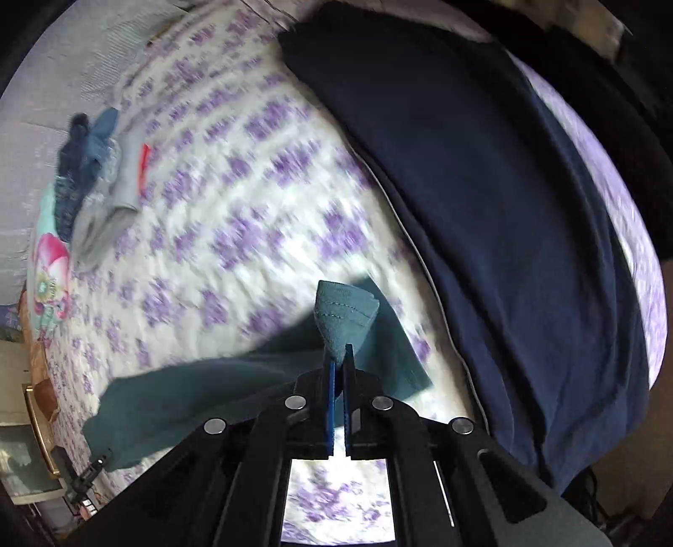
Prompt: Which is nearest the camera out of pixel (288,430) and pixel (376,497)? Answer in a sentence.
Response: Comparing pixel (288,430) with pixel (376,497), the nearer to the camera is pixel (288,430).

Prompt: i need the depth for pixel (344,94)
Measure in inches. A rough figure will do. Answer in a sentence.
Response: The picture puts pixel (344,94) at a depth of 10 inches.

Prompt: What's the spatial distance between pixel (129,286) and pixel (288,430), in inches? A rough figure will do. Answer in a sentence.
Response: As the crow flies, pixel (129,286) to pixel (288,430) is 16 inches.

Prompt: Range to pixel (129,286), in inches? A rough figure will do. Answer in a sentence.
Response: Relative to the camera, pixel (129,286) sits at a depth of 13 inches.

